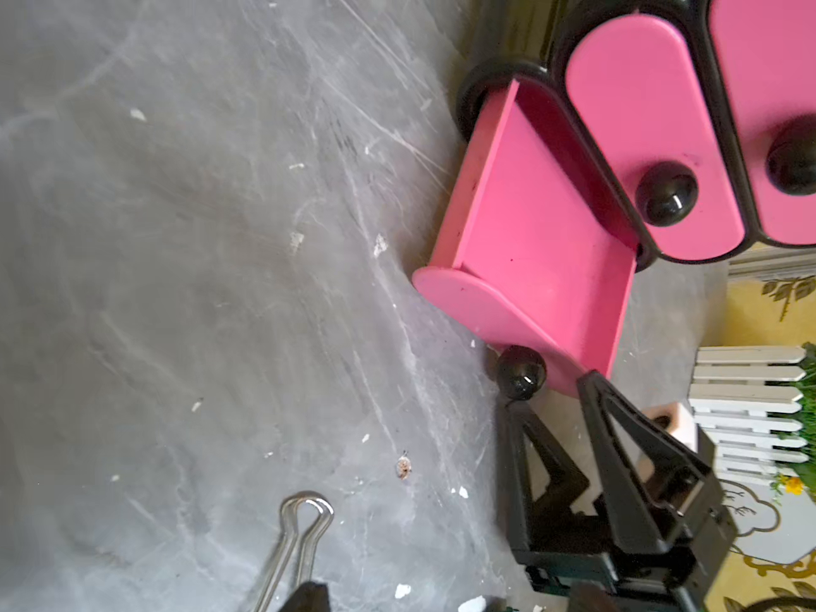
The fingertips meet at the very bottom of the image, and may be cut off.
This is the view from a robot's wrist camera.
(1) Looking at the image, how far left or right of the fingertips is the pink top drawer located at x=803, y=55, in inches? No need to be exact. Answer in JSON. Positive means right.
Solution: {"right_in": 6}
(2) is the black knob located at x=811, y=153 more right than the gripper fingers
Answer in JSON.
Solution: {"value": true}
(3) what depth is the pink top drawer located at x=803, y=55 at
Use inches. No need to be exact. Answer in JSON.
Solution: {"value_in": 6}
